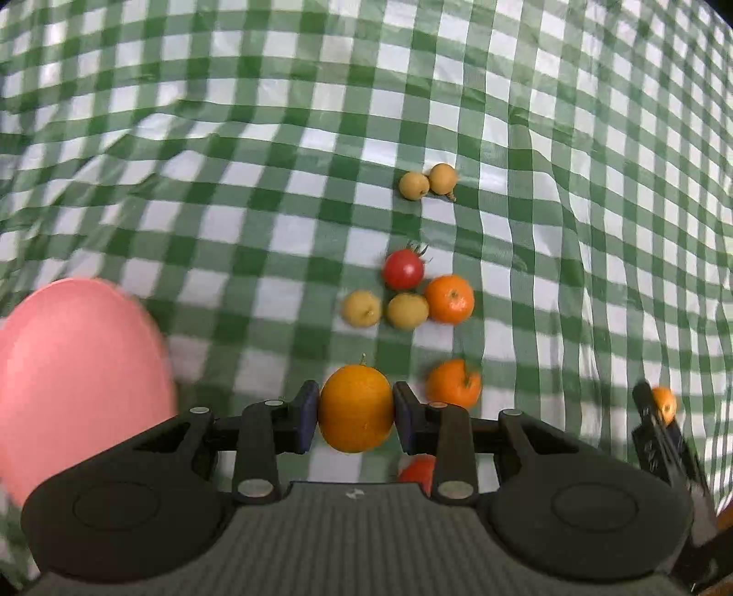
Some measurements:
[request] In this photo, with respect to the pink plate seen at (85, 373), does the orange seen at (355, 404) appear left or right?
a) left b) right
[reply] b) right
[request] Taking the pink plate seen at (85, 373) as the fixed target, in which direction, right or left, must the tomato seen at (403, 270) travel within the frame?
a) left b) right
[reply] a) left
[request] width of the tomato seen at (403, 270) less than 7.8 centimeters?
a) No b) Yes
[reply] b) Yes
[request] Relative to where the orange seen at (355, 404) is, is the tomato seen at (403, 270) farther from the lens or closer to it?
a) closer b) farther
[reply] b) farther
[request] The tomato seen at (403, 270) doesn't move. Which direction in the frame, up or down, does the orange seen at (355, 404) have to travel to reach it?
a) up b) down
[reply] a) up
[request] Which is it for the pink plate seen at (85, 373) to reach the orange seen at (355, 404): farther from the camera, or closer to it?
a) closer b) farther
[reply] a) closer
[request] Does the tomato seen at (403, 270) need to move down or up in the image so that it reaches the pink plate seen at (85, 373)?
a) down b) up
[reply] a) down
